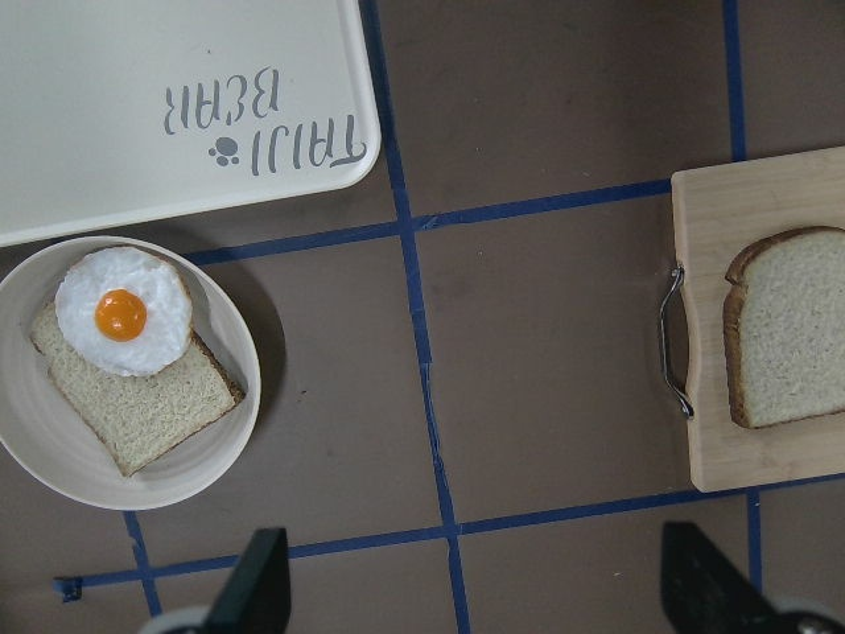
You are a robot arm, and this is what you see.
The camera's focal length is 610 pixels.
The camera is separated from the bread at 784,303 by 42 cm.
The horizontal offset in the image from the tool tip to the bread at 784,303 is 23 cm right.
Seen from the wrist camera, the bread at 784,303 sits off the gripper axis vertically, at 4 cm up.
